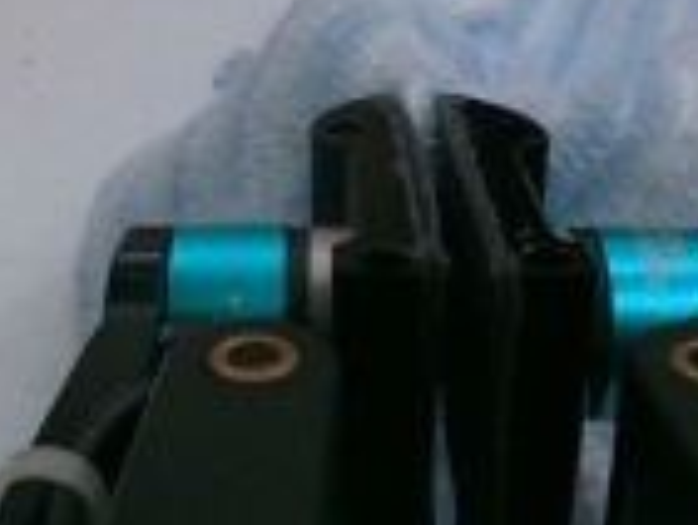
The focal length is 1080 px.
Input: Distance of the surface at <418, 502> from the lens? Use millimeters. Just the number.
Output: 86
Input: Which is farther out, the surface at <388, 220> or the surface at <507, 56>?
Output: surface at <507, 56>
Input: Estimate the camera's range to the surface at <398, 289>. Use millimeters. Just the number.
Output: 82
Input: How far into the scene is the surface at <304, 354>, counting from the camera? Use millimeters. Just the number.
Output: 72
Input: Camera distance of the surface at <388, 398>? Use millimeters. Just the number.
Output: 84
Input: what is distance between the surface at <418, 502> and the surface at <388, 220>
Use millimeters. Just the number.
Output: 22
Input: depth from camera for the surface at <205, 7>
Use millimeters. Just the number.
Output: 288
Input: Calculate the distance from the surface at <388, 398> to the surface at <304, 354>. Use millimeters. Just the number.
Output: 14
